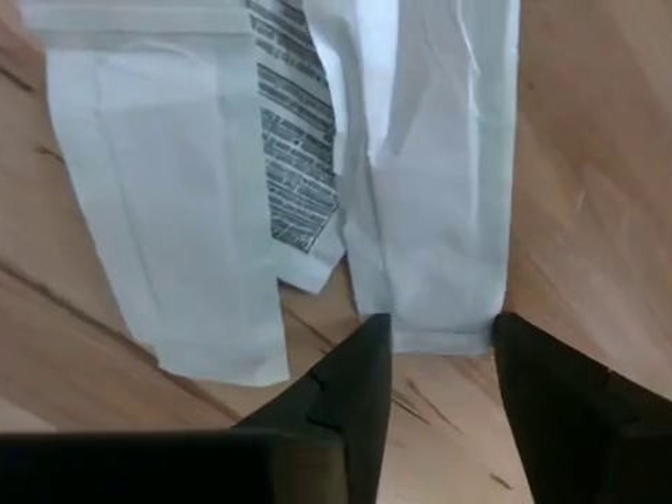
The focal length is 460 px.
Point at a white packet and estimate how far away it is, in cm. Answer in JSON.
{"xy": [150, 67], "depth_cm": 6.9}
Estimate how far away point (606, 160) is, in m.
0.09
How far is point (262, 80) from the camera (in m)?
0.08
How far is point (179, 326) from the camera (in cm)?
8.9
